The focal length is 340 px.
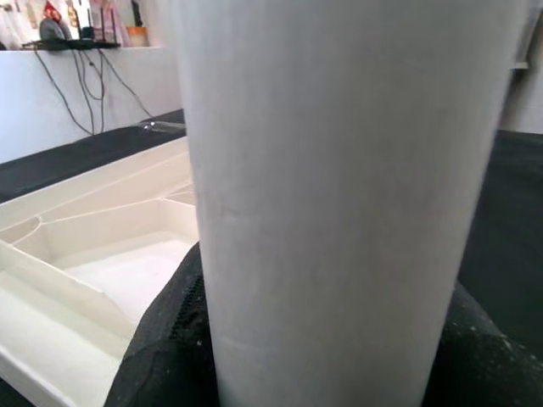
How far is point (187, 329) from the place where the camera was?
2.38 inches

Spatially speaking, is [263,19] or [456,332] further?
[456,332]

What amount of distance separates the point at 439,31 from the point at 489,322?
0.05m

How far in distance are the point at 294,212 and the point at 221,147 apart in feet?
0.04

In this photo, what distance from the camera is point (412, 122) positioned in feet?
0.14

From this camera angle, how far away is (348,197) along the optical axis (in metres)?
0.05

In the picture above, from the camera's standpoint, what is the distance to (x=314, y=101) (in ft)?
0.14

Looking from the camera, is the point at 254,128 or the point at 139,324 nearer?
the point at 254,128

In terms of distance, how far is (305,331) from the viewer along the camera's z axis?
2.05 inches

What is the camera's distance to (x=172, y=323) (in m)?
0.06

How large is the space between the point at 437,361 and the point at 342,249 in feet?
0.10

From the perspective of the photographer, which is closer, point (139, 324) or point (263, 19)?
point (263, 19)

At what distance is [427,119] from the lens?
4.2cm

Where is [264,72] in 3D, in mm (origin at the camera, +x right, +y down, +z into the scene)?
(-1, -15, 41)

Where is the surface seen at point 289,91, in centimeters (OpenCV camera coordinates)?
(0.2, -1.3, 4.1)

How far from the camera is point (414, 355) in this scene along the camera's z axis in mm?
55

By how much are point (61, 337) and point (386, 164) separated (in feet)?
0.57

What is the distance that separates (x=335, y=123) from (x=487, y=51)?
0.063 ft

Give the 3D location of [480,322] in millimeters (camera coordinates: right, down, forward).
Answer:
(38, 22, 63)

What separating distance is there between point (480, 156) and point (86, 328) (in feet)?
0.57

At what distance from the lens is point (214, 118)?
1.83 inches
